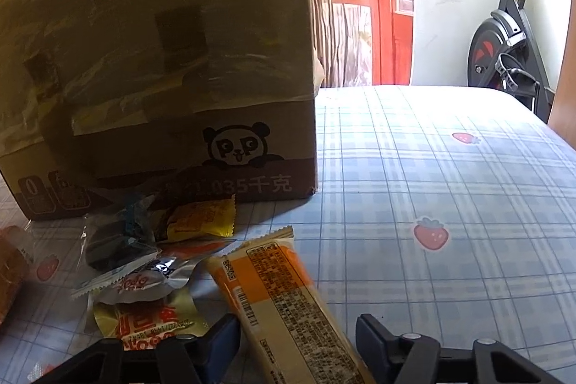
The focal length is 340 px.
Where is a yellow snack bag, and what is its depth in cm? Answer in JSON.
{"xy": [313, 369], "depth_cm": 11.8}
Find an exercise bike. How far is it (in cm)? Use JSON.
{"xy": [504, 59], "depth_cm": 70.1}
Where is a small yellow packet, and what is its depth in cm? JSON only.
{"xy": [142, 326], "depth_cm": 15.0}
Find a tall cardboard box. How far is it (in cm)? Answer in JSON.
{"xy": [142, 61], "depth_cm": 17.4}
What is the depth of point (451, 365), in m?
0.082
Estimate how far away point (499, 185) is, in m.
0.246
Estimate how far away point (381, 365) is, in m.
0.095
